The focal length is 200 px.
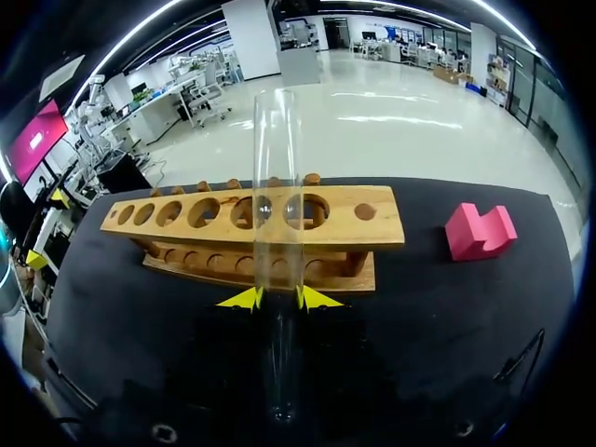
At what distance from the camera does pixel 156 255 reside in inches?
7.17

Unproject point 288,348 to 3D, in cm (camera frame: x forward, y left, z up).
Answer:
(7.6, -0.1, -6.1)

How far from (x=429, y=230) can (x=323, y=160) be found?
1495 mm

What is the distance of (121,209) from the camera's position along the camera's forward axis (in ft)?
0.435

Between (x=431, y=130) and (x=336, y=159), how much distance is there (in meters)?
1.366

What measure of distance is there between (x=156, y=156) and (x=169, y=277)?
2.934m

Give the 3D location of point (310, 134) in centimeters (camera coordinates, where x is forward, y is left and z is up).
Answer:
(184.6, -25.0, 82.3)

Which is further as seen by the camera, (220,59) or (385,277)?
(220,59)

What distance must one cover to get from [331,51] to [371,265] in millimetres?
6003

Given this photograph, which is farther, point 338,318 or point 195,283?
point 195,283

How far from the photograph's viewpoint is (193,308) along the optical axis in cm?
15.2

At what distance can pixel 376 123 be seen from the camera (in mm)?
1837

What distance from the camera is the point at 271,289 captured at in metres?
0.082

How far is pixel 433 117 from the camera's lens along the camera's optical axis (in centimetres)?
181.3

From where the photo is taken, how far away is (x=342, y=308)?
7.7cm

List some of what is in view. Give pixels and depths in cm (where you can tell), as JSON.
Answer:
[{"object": "pink block", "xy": [480, 232]}, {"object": "test tube", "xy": [277, 186], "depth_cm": 8.2}]

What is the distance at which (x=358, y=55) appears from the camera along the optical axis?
147.76 inches

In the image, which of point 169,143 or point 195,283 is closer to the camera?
point 195,283
